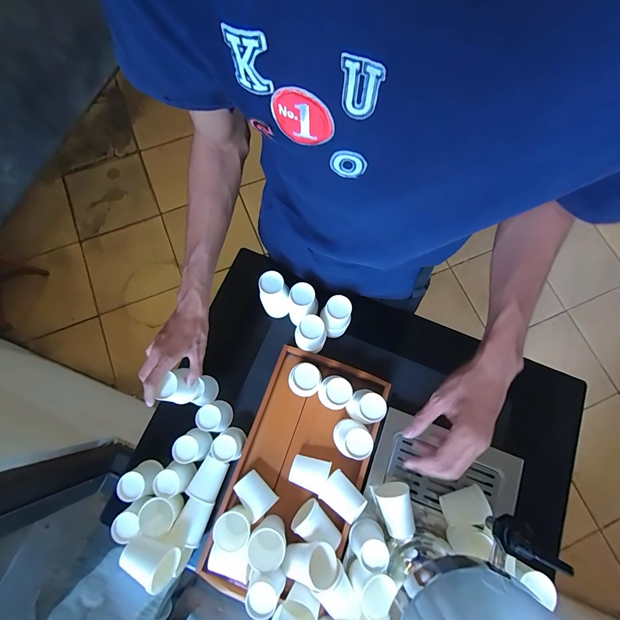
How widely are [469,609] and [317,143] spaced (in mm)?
568

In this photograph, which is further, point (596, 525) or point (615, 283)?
point (615, 283)

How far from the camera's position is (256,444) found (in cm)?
59.8

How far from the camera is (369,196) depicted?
1.055 ft

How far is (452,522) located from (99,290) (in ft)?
5.123

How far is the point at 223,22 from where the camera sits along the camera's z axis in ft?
0.659

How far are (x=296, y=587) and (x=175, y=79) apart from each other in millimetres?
696

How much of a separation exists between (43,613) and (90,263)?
123.9cm

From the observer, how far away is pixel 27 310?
53.33 inches

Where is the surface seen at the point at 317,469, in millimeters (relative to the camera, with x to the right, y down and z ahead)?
(14, 282, 556)

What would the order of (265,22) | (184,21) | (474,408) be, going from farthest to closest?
(474,408) > (184,21) > (265,22)

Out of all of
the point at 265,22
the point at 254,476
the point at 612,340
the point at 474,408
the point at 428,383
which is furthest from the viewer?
the point at 612,340

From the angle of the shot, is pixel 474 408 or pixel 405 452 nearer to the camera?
pixel 474 408

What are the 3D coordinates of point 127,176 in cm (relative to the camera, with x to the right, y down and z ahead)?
(-91.7, -66.8, 157.9)

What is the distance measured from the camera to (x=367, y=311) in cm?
78.8

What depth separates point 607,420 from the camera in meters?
1.361

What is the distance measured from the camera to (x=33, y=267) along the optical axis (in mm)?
1428

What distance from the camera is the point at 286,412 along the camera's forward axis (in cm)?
61.9

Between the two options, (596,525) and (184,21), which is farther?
(596,525)

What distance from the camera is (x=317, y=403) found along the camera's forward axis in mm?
624

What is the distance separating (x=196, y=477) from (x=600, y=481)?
1.629 m

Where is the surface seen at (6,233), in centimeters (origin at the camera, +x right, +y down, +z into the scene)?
(-140.4, -35.6, 145.6)

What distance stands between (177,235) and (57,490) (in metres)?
1.165
